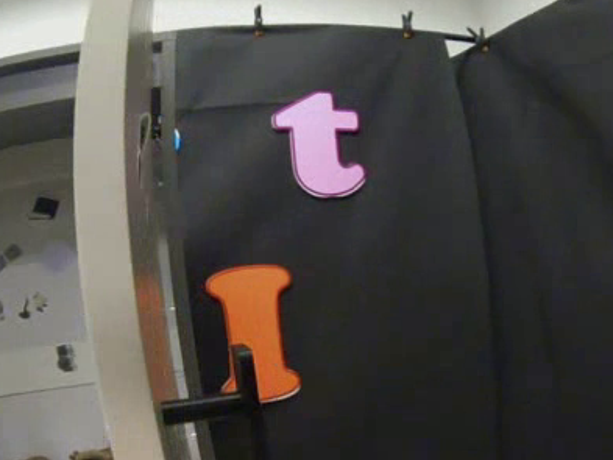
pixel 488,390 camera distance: 95.4 centimetres
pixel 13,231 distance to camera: 70.5 centimetres
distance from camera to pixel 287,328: 93.3 centimetres
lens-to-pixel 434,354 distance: 95.6 centimetres
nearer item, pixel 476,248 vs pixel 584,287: pixel 584,287
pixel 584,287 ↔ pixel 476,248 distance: 24.8 centimetres
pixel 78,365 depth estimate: 67.3 centimetres
